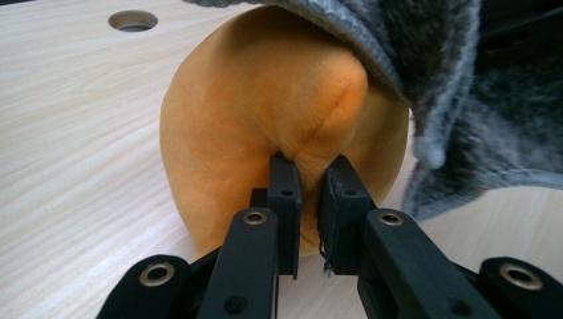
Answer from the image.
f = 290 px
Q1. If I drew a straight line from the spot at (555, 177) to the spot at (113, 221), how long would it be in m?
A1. 0.202m

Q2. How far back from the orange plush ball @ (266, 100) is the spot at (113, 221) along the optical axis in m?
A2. 0.090m

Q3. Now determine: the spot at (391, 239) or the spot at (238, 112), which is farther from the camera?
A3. the spot at (238, 112)

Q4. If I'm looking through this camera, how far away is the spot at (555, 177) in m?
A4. 0.083m

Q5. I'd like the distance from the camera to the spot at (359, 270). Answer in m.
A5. 0.077m

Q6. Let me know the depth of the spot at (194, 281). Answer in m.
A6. 0.063m

